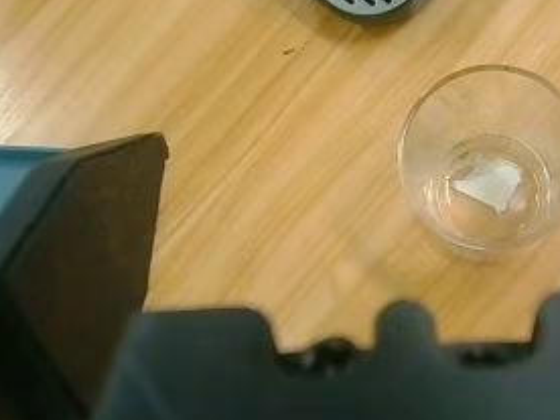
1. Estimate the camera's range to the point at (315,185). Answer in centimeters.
That's 32.2 centimeters.
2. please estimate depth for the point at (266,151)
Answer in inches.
13.2 inches or so.
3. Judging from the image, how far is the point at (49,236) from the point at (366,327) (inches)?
I get 9.0 inches.
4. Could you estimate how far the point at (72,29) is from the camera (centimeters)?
Roughly 38.7 centimeters.
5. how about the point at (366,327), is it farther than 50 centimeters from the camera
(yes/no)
no
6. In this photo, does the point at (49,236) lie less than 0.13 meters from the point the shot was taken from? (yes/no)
yes
